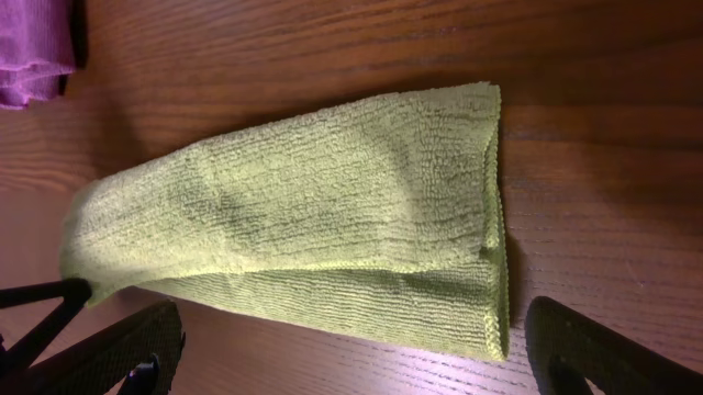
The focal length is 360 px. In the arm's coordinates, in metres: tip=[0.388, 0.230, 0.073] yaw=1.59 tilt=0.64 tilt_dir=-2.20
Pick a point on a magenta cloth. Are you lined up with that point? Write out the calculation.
Magenta cloth: pixel (35, 31)
Where the gripper would land if lowered vertically: (421, 275)
Gap right in the image: about -0.325 m
Gap up in the image: about 0.157 m
Image right, in the arm's axes = (cos(yaw), sin(yaw)) = (cos(1.59), sin(1.59)) = (-0.019, 1.000)
Image up, in the arm's axes = (-sin(yaw), cos(yaw)) = (-1.000, -0.019)
Move = gap right * image right + gap up * image up = -0.325 * (-0.019, 1.000) + 0.157 * (-1.000, -0.019) = (-0.151, -0.328) m
Goal = tip + move = (0.388, 0.230) + (-0.151, -0.328) = (0.237, -0.098) m
Length of the move = sqrt((-0.151)^2 + (-0.328)^2) = 0.361 m
Lined up (within 0.02 m)? 0.361 >= 0.02, so no
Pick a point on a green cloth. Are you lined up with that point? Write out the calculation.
Green cloth: pixel (315, 221)
Where the gripper would land if lowered vertically: (421, 275)
Gap right in the image: about -0.051 m
Gap up in the image: about 0.019 m
Image right, in the arm's axes = (cos(yaw), sin(yaw)) = (cos(1.59), sin(1.59)) = (-0.019, 1.000)
Image up, in the arm's axes = (-sin(yaw), cos(yaw)) = (-1.000, -0.019)
Move = gap right * image right + gap up * image up = -0.051 * (-0.019, 1.000) + 0.019 * (-1.000, -0.019) = (-0.018, -0.051) m
Goal = tip + move = (0.388, 0.230) + (-0.018, -0.051) = (0.370, 0.179) m
Length of the move = sqrt((-0.018)^2 + (-0.051)^2) = 0.054 m
Lined up (within 0.02 m)? 0.054 >= 0.02, so no
